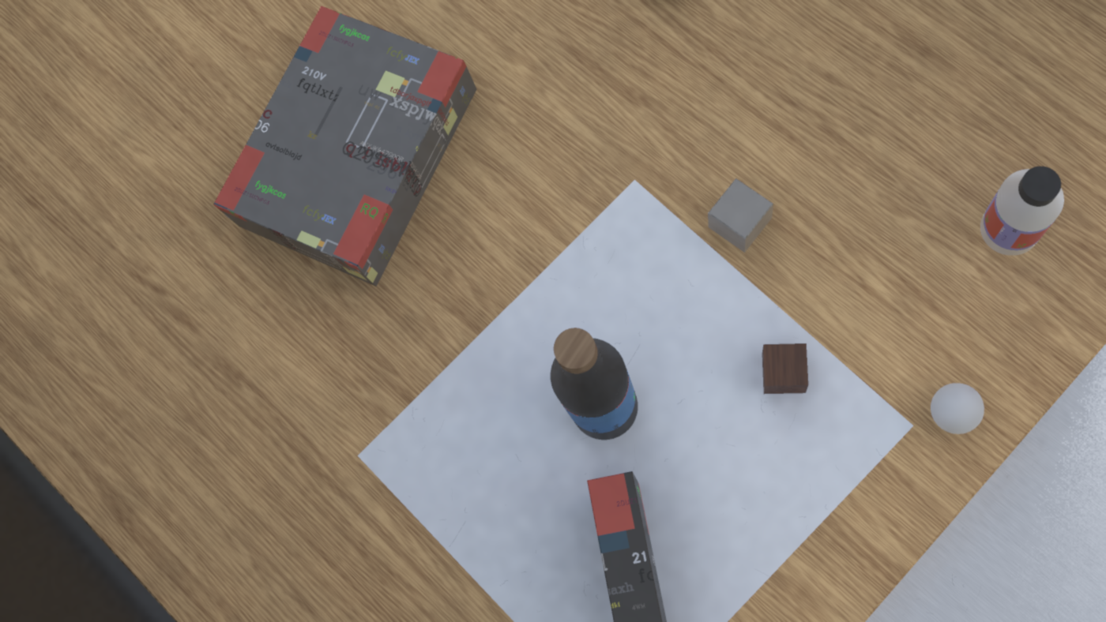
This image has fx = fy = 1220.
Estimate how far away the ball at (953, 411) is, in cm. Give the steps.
True size ≈ 4.1 cm
Edges: (939, 426), (975, 390)
Apparent size = √((975 - 939)² + (426 - 390)²) = 51 px
Depth = focal length · true size / apparent size = 1220 · 4.1 / 51 = 98.1 cm
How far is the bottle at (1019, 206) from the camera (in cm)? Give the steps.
True size ≈ 5.0 cm
Edges: (998, 190), (1047, 228)
Apparent size = √((1047 - 998)² + (228 - 190)²) = 62 px
Depth = focal length · true size / apparent size = 1220 · 5.0 / 62 = 98.4 cm
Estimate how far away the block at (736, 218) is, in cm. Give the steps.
True size ≈ 5.0 cm
Edges: (723, 238), (756, 191)
Apparent size = √((756 - 723)² + (238 - 191)²) = 57 px
Depth = focal length · true size / apparent size = 1220 · 5.0 / 57 = 107.0 cm
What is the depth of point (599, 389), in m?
0.926
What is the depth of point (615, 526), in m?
0.977
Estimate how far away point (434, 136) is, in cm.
113.4
